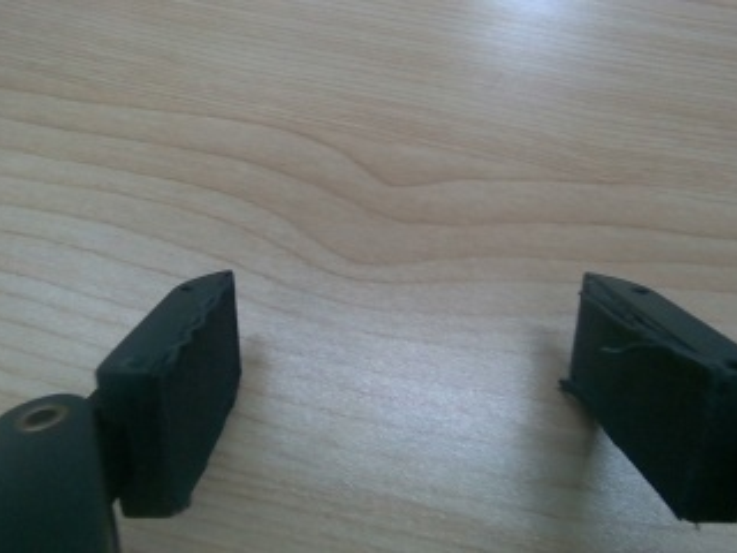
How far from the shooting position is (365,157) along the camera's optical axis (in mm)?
134

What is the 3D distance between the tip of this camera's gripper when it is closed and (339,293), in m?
0.015

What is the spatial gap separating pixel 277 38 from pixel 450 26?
56 mm

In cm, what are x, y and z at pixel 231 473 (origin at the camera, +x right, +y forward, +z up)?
(-2.6, 9.5, -3.8)

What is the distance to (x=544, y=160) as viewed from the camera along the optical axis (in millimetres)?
135

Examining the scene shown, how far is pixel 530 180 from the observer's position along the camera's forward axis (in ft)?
0.431

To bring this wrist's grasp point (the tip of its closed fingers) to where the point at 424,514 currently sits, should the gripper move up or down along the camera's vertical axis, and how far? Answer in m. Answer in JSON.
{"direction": "down", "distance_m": 0.036}

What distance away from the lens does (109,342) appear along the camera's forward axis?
0.354 ft

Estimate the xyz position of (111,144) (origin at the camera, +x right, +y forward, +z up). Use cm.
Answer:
(-7.1, 13.6, 3.6)

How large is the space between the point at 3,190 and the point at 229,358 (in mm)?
91

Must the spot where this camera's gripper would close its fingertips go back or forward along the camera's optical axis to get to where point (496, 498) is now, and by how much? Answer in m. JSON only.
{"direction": "back", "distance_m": 0.019}

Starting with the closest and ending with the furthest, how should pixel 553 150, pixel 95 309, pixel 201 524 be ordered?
pixel 201 524 < pixel 95 309 < pixel 553 150

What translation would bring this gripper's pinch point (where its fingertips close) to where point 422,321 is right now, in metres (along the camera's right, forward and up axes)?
(0.004, -0.001, -0.001)

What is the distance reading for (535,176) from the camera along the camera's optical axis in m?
0.132

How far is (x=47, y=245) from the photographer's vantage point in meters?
0.120

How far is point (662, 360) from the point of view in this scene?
2.77 inches

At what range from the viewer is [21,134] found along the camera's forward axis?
5.41 inches

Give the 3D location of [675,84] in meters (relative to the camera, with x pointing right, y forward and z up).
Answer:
(0.092, 0.151, 0.058)

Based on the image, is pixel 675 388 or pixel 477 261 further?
pixel 477 261

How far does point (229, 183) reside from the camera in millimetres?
129

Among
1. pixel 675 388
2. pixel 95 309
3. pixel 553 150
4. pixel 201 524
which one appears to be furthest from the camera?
pixel 553 150

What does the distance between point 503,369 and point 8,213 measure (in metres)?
0.126

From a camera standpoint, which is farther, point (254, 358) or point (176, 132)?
point (176, 132)

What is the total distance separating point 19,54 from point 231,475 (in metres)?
0.148

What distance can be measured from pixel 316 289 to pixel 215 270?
2.5cm

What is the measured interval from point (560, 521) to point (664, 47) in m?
0.148
